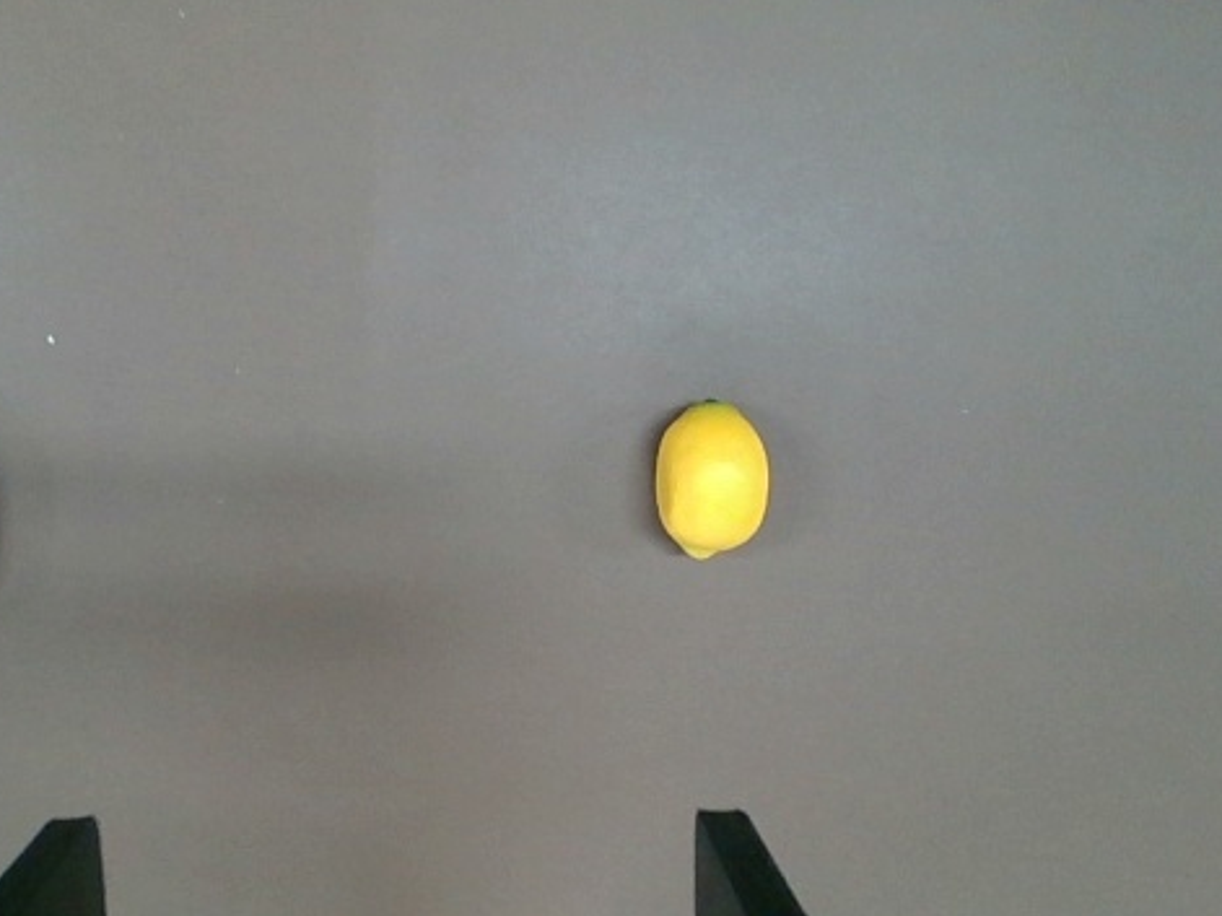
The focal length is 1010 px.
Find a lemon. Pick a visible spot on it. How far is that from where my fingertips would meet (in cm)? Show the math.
Where the fingertips would meet: pixel (399, 831), depth ≈ 16.4 cm
Lemon: pixel (709, 460), depth ≈ 55.7 cm
Ahead = object depth - fingertip depth = 55.7 - 16.4 = 39.3 cm
Right of the fingertips ≈ 14.6 cm
Down from the fingertips ≈ -6.3 cm
Total distance = sqrt(ahead^2 + right^2 + down^2) = sqrt(39.3^2 + 14.6^2 + (-6.3)^2) = 42.4 cm
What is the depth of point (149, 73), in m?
0.591
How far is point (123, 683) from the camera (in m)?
0.646
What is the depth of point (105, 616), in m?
0.639
